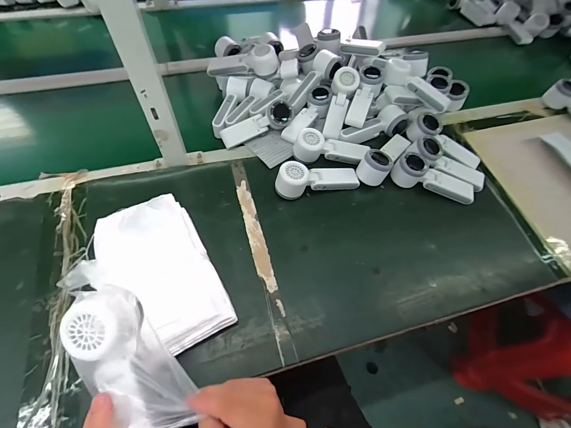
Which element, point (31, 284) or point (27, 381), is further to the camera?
point (31, 284)

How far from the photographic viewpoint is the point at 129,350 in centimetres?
29.3

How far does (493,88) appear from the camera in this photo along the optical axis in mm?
1170

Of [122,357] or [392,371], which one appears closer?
[122,357]

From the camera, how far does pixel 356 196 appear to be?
615 mm

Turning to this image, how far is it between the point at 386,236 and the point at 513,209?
27.4 centimetres

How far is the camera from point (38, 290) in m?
0.475

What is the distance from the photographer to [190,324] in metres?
0.423

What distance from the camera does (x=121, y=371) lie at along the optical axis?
29.2cm

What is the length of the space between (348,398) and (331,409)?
0.078 m

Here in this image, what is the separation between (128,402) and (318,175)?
0.447m

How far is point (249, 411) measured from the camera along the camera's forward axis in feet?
0.957

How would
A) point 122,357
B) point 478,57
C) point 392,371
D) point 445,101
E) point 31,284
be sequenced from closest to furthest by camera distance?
point 122,357, point 31,284, point 445,101, point 478,57, point 392,371

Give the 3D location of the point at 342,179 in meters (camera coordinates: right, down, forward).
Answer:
(0.112, -0.069, 0.595)

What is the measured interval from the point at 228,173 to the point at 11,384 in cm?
45.0

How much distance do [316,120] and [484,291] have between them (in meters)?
0.480

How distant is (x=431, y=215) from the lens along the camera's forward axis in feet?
1.940

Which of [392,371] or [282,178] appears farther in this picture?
[392,371]

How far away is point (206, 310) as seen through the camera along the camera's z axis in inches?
17.20

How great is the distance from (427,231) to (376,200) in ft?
0.374

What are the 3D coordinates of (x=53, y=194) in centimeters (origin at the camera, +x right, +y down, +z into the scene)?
(-43.5, -3.7, 56.2)

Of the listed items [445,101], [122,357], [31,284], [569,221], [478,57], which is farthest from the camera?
[478,57]

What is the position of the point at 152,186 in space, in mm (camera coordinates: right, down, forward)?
(-253, -53, 571)
